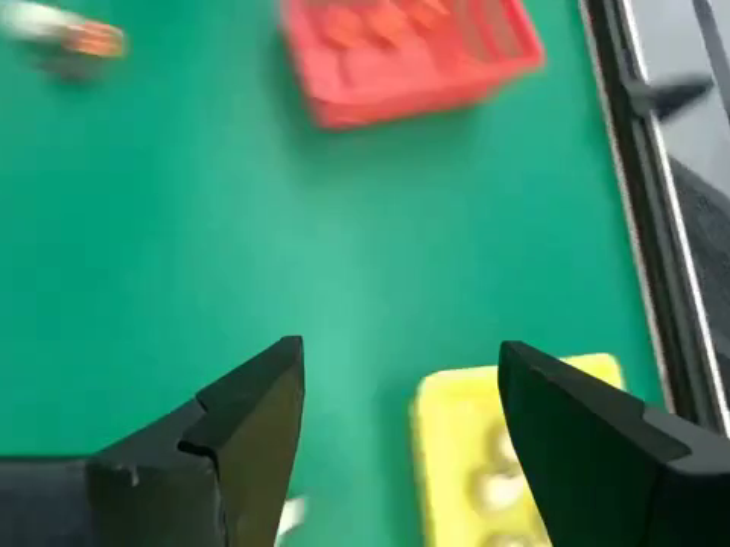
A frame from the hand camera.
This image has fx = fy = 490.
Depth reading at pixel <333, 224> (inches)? 12.1 in from the camera.
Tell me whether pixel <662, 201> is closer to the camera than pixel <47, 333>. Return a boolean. false
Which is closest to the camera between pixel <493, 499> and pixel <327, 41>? Going with pixel <493, 499>.
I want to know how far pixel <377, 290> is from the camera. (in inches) That's 11.9 in.
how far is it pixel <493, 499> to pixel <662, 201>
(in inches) The distance is about 9.3 in.
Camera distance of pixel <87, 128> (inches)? That's 11.2 in.
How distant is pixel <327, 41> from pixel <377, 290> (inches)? Roughly 6.3 in.
